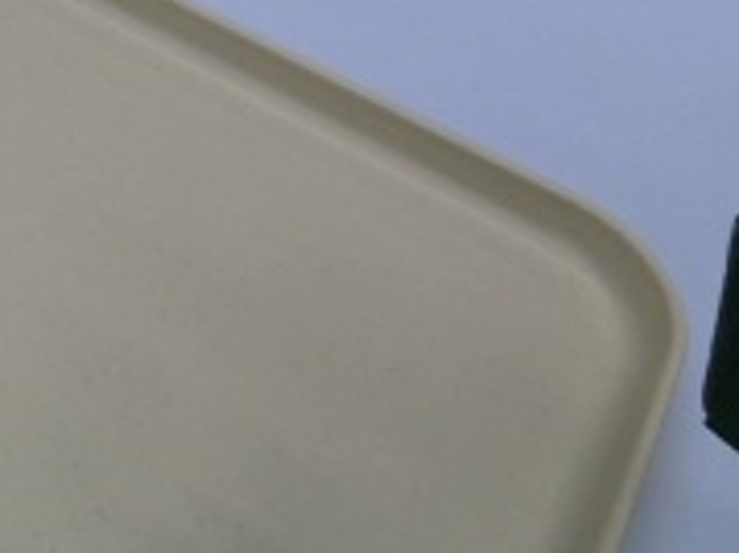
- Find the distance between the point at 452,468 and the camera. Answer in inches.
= 7
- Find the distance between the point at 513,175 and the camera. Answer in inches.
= 9
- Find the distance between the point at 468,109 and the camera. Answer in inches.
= 10
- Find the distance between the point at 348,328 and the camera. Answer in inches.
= 7
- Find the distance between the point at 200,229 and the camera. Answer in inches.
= 8
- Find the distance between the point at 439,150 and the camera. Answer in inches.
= 9
